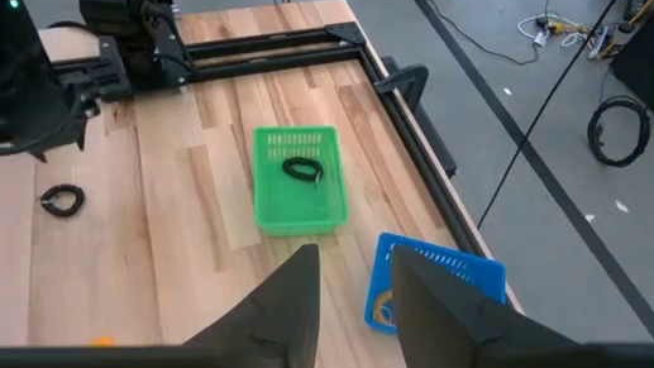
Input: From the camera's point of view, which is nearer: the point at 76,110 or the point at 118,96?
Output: The point at 76,110.
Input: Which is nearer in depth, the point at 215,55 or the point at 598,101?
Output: The point at 215,55.
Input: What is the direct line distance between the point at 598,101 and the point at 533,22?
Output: Approx. 649 mm.
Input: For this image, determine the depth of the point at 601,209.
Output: Approx. 1710 mm.
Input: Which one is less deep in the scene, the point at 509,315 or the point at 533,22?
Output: The point at 509,315.
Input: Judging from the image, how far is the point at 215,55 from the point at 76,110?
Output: Approx. 357 mm.
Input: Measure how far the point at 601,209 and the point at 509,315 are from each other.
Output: Approx. 1985 mm.
